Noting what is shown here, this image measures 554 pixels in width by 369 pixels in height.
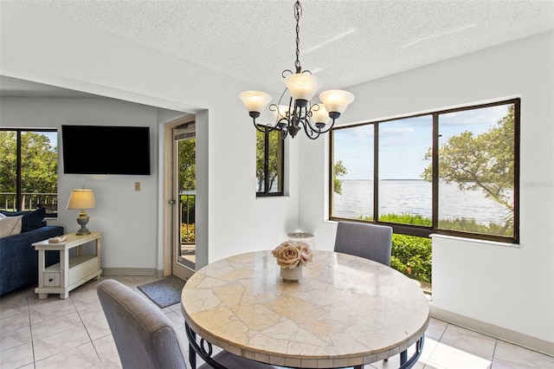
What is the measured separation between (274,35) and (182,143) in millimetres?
2037

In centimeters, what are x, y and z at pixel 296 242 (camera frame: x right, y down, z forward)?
(11, 33, 148)

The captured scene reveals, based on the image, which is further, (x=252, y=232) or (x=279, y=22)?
(x=252, y=232)

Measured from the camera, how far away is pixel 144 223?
11.9ft

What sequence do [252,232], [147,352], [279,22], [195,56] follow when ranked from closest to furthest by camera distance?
1. [147,352]
2. [279,22]
3. [195,56]
4. [252,232]

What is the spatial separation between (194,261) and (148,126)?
192 centimetres

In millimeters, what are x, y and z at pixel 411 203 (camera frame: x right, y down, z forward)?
(1470, 203, 2898)

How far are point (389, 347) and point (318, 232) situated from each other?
8.66ft

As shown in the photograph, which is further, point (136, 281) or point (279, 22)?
point (136, 281)

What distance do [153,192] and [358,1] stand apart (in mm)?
3207

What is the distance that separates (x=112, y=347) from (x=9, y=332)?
996 mm

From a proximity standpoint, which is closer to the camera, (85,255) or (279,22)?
(279,22)

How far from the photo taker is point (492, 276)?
2277 millimetres

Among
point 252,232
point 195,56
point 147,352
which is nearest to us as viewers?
point 147,352

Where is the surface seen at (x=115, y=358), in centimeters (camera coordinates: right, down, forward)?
(-118, 127, 195)

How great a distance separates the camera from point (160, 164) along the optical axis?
11.7 ft

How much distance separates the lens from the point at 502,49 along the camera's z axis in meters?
2.22

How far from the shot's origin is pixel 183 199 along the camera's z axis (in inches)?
140

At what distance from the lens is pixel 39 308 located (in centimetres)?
265

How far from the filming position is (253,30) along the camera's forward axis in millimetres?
2039

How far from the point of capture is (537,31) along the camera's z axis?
6.69ft

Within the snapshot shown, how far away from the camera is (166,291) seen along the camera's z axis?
309cm

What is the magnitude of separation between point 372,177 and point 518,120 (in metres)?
1.39
